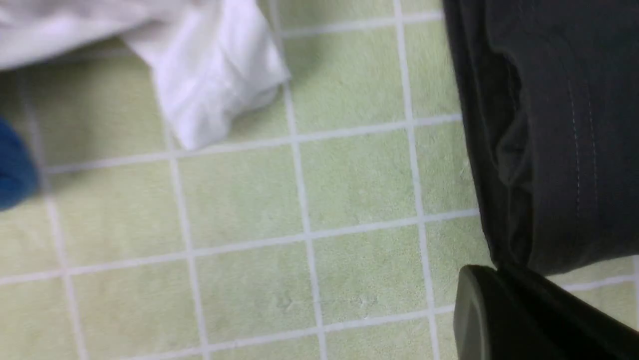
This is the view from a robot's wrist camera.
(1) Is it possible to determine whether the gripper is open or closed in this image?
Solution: The gripper's state cannot be determined with certainty, as only a dark shape at the lower right edge might belong to it.
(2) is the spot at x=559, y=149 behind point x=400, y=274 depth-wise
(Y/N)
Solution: N
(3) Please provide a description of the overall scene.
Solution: The photo looks down on a pale green surface marked with a grid of white lines. Folded dark fabric lies on the right, while a crumpled white item is at the upper left and part of a blue object is visible at the left edge. A dark shape also enters the frame at the lower right.
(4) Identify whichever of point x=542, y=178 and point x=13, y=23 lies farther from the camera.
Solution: Of point x=542, y=178 and point x=13, y=23, the camera is farther from point x=542, y=178.
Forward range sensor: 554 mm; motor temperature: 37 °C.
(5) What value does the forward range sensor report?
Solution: The forward range sensor reports 554 mm.
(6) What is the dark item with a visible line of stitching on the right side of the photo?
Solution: A piece of folded dark fabric
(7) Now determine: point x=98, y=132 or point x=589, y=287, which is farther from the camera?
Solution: Between point x=98, y=132 and point x=589, y=287, the more distant from the lens is point x=589, y=287.
